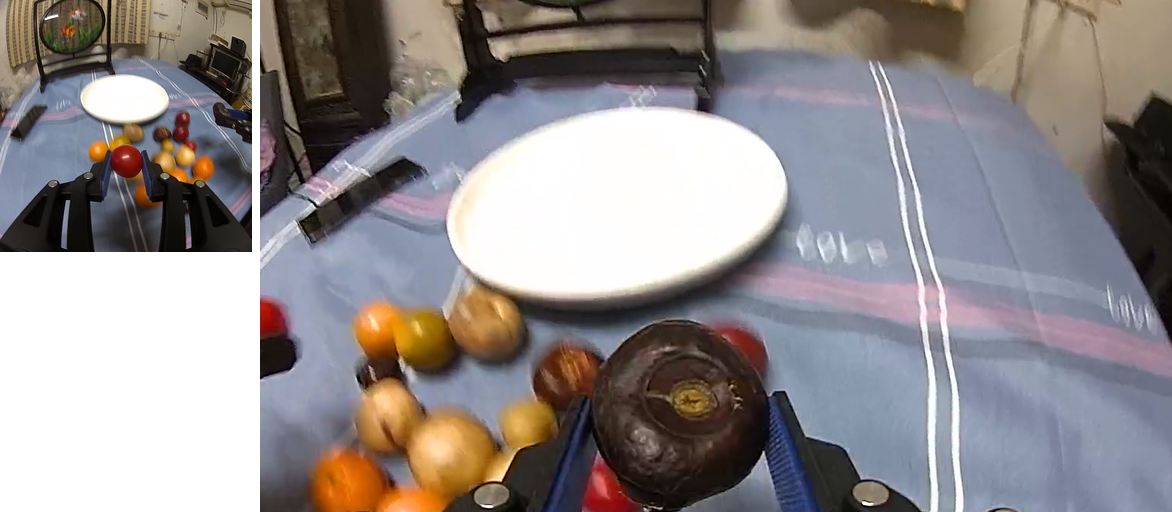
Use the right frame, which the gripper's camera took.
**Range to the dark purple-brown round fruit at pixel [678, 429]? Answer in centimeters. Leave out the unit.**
10.1

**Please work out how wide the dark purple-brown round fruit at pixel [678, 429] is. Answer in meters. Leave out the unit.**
0.042

